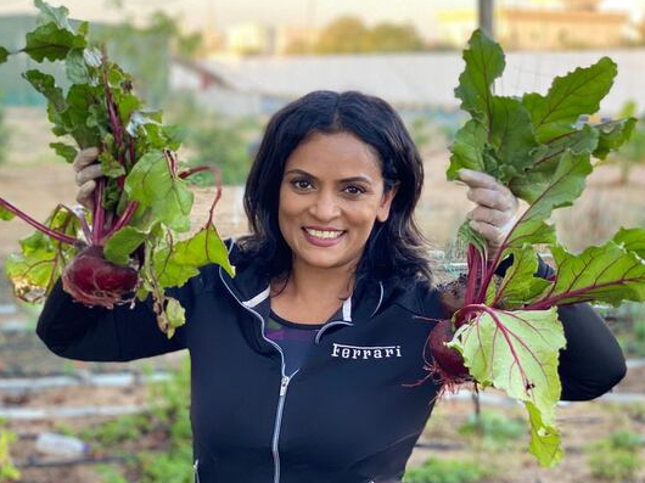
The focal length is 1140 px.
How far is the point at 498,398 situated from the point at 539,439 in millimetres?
4859

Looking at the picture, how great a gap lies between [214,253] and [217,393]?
0.90 ft

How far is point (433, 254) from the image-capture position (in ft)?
7.80

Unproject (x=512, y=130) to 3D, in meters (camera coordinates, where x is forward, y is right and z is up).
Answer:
(2.04, 0.34, 0.20)

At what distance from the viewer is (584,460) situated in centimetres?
587

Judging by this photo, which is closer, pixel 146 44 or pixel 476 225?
pixel 476 225

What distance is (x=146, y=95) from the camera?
18531 millimetres

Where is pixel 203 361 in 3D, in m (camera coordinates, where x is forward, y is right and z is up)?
(2.22, -0.23, -0.23)

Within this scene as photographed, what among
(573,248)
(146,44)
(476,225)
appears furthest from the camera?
(146,44)

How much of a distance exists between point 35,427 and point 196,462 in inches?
156

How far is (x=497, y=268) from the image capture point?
7.08 ft

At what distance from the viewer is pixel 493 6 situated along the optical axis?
11433 millimetres

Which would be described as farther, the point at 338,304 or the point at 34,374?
the point at 34,374

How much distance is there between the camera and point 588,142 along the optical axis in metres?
1.98

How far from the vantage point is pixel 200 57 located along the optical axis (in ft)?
93.5

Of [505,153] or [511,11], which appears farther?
[511,11]

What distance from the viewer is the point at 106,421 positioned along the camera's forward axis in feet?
19.7

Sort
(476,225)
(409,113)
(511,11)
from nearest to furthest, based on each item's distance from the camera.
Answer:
(476,225) → (511,11) → (409,113)

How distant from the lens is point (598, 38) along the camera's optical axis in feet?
76.8

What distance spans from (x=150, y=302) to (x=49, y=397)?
14.5ft

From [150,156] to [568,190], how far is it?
2.43ft

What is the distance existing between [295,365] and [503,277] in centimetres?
42

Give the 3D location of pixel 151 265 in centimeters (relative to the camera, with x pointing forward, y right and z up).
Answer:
(210, -32, -4)
